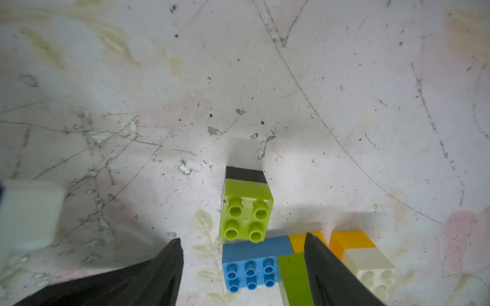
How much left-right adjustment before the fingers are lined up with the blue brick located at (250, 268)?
0.6 cm to the right to line up with the blue brick located at (250, 268).

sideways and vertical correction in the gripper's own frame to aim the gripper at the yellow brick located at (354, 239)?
Aligning the claw with the yellow brick located at (354, 239) in the gripper frame takes 10.6 cm to the right and 5.5 cm down.

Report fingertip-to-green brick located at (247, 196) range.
That's about 2.7 cm.

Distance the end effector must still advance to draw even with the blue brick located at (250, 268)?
2.8 cm forward.

